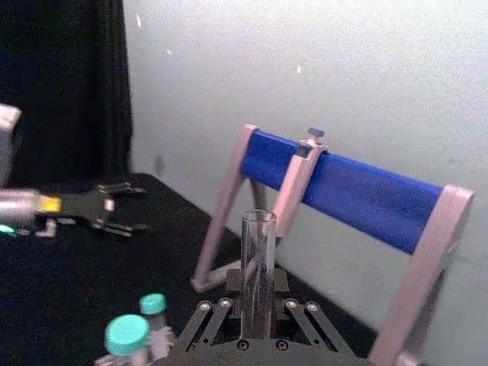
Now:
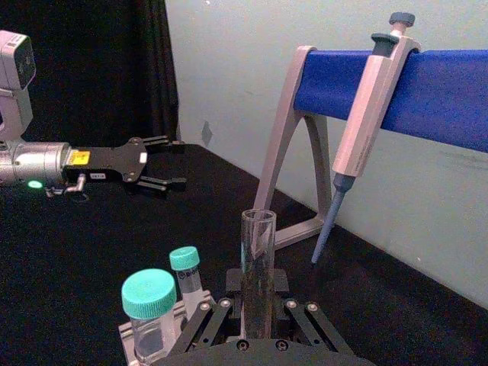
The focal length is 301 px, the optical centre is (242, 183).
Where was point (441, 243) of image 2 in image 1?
[347, 280]
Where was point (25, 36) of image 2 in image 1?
[19, 112]
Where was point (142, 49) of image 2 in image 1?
[100, 82]
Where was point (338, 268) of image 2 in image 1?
hidden
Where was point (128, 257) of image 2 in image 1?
[88, 293]
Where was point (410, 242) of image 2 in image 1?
[326, 278]
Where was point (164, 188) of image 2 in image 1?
[128, 234]
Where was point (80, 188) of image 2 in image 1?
[52, 234]
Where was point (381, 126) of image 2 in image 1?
[302, 201]
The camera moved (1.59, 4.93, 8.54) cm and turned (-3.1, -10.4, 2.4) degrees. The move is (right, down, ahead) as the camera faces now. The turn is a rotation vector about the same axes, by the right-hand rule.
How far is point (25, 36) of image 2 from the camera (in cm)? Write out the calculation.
Match in image 1: (19, 112)
Lens distortion: small
Corrected for the turn = (19, 112) rotated by (3.1, 10.4, -2.4) degrees = (89, 111)
Disparity in y = 111 - 36 = 75 px
Pixels from centre = 111 - 183 = -72 px
Depth = (focal length · move down - pixels from centre · move ahead) / disparity = (301 · 4.93 - (-72) · 8.54) / 75 = (1483.93 - (-614.88)) / 75 = 2098.81 / 75 = 28.0 cm
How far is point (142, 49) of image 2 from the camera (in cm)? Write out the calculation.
Match in image 1: (100, 82)
Lens distortion: small
Corrected for the turn = (100, 82) rotated by (3.1, 10.4, -2.4) degrees = (156, 76)
Disparity in y = 76 - 49 = 27 px
Pixels from centre = 76 - 183 = -107 px
Depth = (focal length · move down - pixels from centre · move ahead) / disparity = (301 · 4.93 - (-107) · 8.54) / 27 = (1483.93 - (-913.78)) / 27 = 2397.71 / 27 = 88.8 cm
